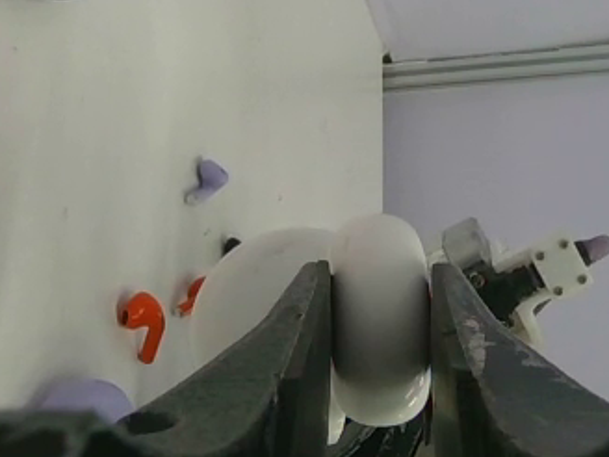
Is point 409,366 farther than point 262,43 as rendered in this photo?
No

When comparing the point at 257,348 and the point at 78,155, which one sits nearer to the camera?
the point at 257,348

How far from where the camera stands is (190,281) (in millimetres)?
363

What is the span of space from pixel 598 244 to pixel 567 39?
76.2 cm

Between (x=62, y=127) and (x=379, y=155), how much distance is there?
654 millimetres

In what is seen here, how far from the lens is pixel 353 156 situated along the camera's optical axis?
2.437ft

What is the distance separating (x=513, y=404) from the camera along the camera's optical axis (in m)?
0.079

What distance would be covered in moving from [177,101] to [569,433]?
0.312 meters

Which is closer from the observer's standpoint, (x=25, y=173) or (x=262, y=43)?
(x=25, y=173)

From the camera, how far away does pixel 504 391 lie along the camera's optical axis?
0.084 meters

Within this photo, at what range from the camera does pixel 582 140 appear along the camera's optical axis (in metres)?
0.902

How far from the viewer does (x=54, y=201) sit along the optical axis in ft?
0.857

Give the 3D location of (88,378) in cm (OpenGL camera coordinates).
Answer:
(-7.8, -5.4, -27.8)

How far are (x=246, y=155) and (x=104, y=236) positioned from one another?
166 millimetres

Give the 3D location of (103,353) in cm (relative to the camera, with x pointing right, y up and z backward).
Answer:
(-7.5, -4.7, -28.8)

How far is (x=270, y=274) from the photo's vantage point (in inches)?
6.60

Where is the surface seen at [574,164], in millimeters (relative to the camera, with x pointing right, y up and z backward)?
(348, 82, -898)

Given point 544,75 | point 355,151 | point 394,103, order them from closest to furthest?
point 355,151 → point 544,75 → point 394,103

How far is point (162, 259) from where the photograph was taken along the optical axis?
1.101ft

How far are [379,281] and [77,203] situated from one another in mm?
169

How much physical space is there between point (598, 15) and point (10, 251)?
814mm

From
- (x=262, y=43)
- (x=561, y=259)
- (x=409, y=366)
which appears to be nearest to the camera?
(x=409, y=366)

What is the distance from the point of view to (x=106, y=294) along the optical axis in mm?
292
